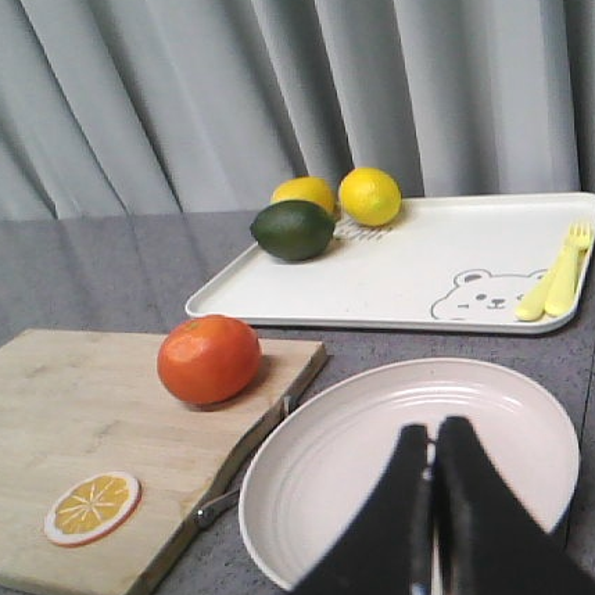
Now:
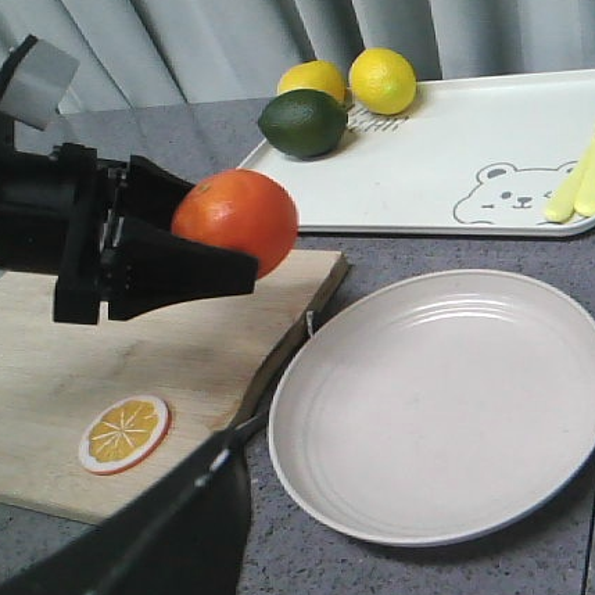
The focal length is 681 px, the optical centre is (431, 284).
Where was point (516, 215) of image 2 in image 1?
[490, 314]
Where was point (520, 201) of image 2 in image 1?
[494, 302]
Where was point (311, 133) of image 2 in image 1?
[300, 238]
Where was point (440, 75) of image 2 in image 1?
[423, 193]
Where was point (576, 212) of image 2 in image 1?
[545, 313]
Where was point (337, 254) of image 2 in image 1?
[317, 345]
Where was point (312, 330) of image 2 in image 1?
[288, 413]
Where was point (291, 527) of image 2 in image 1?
out of view
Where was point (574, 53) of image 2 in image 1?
[546, 179]
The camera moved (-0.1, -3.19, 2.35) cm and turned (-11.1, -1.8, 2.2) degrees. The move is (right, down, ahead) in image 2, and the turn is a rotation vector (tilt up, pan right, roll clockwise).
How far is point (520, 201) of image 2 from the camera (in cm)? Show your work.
Same point in image 1: (494, 302)
Lens distortion: small
Corrected for the turn = (494, 302) rotated by (11.1, 1.8, -2.2) degrees = (515, 166)
Disparity in y = 166 - 201 = -35 px
Pixels from centre = 166 - 284 = -118 px
Depth = (focal length * move down - pixels from centre * move ahead) / disparity = (681 * (-3.19) - (-118) * 2.35) / (-35) = (-2172.39 - (-277.3)) / (-35) = -1895.09 / (-35) = 54.1 cm
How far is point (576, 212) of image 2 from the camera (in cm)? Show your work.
Same point in image 1: (545, 313)
Lens distortion: small
Corrected for the turn = (545, 313) rotated by (11.1, 1.8, -2.2) degrees = (567, 175)
Disparity in y = 175 - 212 = -37 px
Pixels from centre = 175 - 284 = -109 px
Depth = (focal length * move down - pixels from centre * move ahead) / disparity = (681 * (-3.19) - (-109) * 2.35) / (-37) = (-2172.39 - (-256.15)) / (-37) = -1916.24 / (-37) = 51.8 cm
